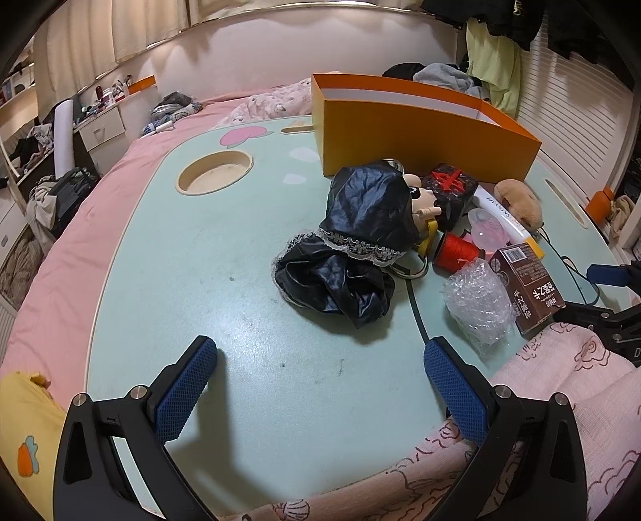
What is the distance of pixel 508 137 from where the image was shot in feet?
0.522

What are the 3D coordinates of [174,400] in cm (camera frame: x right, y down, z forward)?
(-5.1, 4.6, 6.6)

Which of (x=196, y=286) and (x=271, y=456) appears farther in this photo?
(x=196, y=286)

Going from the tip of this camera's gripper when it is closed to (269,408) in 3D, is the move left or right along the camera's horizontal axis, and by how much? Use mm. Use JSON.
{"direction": "left", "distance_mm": 22}

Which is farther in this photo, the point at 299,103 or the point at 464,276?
the point at 299,103

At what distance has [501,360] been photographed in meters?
0.105

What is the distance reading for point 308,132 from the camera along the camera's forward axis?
25.4 cm

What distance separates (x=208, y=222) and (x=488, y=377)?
208 mm

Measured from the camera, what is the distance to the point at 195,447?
82 millimetres

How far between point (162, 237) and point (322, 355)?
14.5 centimetres

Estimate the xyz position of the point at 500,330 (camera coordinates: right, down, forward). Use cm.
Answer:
(9.2, 3.1, 9.8)

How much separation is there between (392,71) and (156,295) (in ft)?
4.807

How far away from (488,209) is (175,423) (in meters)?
0.241

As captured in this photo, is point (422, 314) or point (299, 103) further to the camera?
point (299, 103)

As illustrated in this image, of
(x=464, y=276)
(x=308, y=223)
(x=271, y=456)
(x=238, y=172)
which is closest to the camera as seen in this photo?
(x=271, y=456)

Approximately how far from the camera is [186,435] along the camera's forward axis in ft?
0.280

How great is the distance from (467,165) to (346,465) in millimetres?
251

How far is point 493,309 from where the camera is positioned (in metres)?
0.101

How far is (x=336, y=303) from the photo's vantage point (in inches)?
4.23

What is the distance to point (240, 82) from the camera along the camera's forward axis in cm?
109.7

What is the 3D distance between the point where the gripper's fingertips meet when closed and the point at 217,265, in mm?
75

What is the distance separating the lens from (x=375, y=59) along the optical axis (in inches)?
39.36

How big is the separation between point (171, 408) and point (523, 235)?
0.233 meters

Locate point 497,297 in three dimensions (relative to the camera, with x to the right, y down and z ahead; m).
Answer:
(0.091, 0.014, 0.102)

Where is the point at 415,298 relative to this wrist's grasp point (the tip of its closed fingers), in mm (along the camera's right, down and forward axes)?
(54, -18, 1)

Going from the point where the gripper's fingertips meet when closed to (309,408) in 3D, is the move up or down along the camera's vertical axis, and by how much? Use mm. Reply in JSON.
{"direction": "down", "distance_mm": 28}

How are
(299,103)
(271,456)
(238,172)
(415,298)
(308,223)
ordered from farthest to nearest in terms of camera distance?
(299,103) > (238,172) > (308,223) > (415,298) > (271,456)
